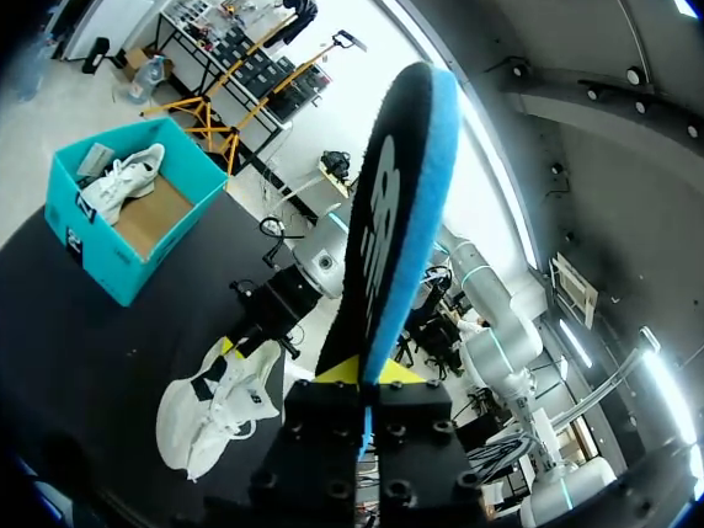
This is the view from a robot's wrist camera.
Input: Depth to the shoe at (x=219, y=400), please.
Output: Roughly 0.292 m.
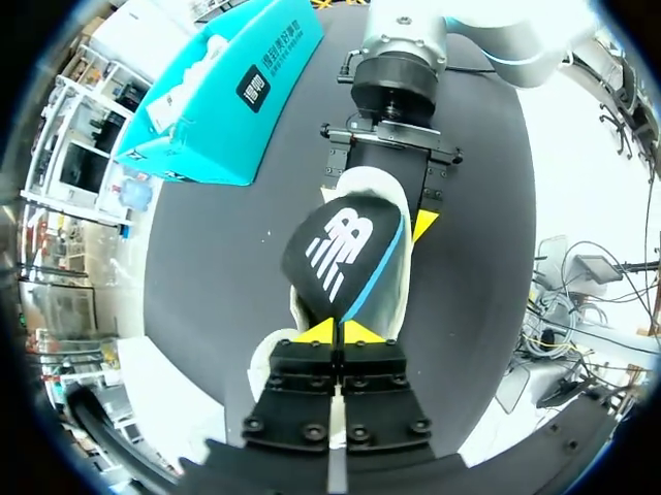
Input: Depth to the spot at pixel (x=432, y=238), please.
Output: Roughly 0.229 m.
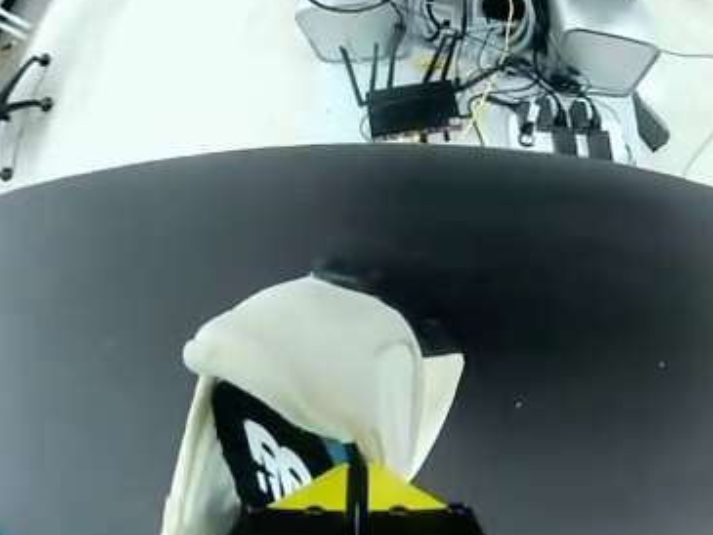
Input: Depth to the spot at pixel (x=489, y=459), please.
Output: Roughly 0.179 m.
